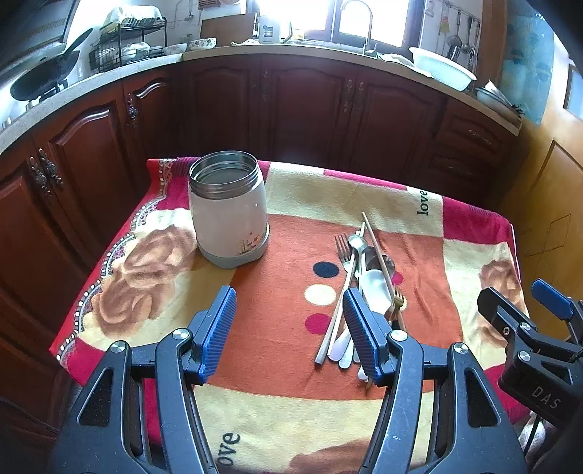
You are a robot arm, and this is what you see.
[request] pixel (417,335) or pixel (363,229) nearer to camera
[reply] I'd say pixel (417,335).
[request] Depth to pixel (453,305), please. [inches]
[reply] Roughly 10.6 inches from the viewpoint.
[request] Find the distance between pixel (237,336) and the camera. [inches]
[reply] Roughly 9.3 inches.
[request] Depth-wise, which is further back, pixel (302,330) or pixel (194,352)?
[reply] I think pixel (302,330).
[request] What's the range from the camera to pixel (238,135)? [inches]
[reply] The depth is 40.5 inches.
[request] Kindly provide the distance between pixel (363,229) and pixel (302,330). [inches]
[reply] That's roughly 7.5 inches.
